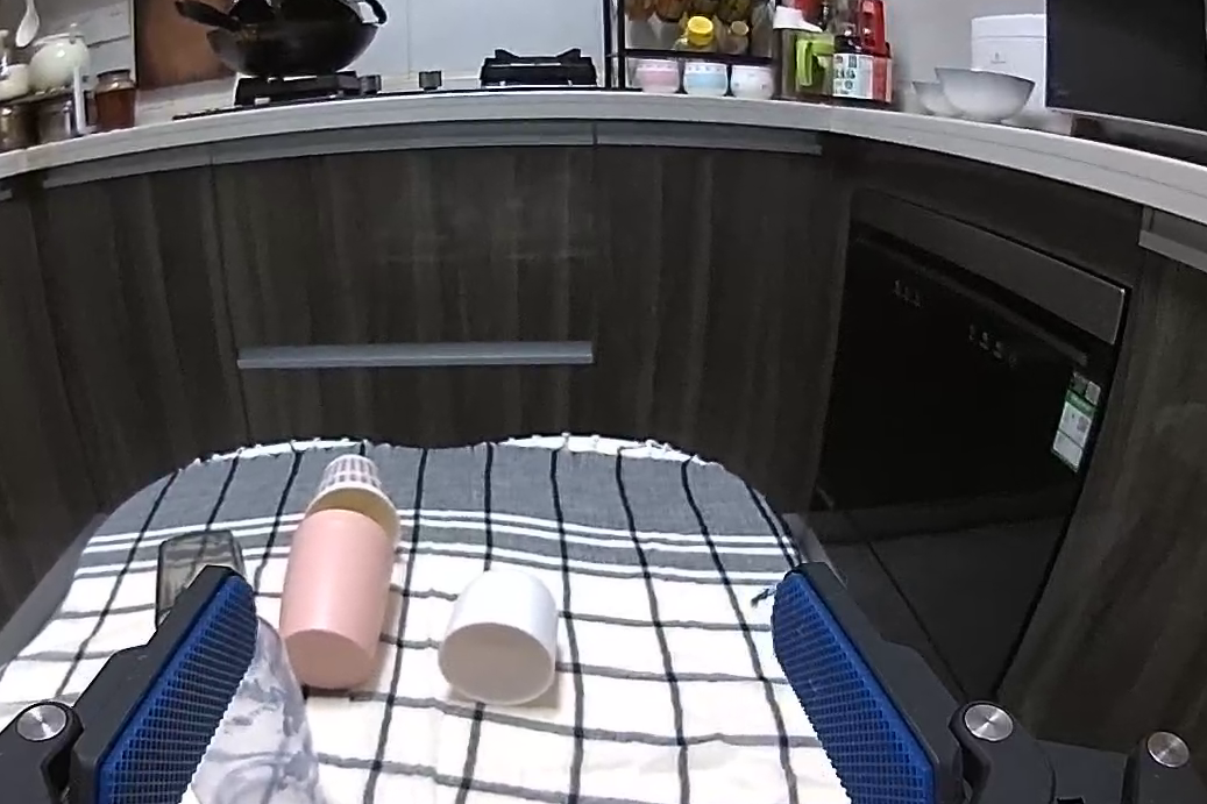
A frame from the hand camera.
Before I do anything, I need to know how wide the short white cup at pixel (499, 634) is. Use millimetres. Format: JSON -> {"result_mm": 65}
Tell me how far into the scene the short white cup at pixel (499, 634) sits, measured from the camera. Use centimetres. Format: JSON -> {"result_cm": 38.2}
